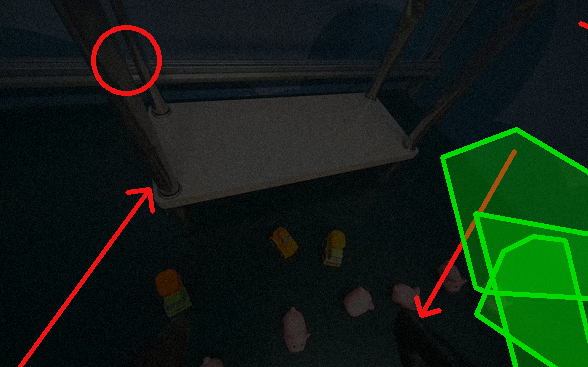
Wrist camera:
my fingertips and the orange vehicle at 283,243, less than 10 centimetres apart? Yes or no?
No
